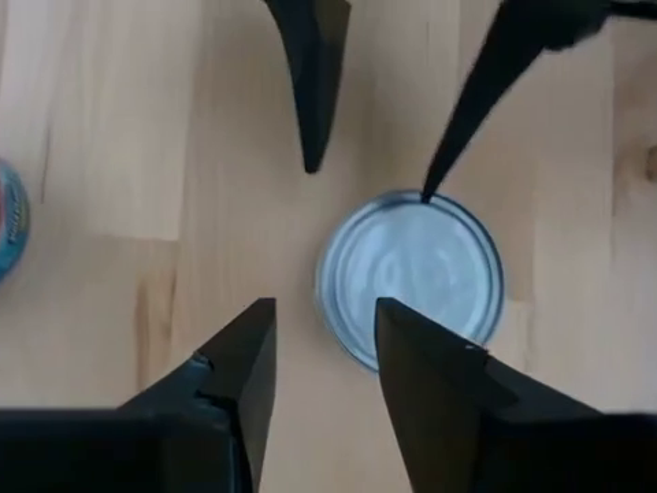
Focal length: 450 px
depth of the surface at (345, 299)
0.223 meters

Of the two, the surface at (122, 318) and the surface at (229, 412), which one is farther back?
The surface at (122, 318)

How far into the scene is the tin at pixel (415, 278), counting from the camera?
0.226 meters

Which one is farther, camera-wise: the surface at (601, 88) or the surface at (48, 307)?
The surface at (601, 88)

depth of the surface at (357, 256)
0.225 meters

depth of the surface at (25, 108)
0.206 meters

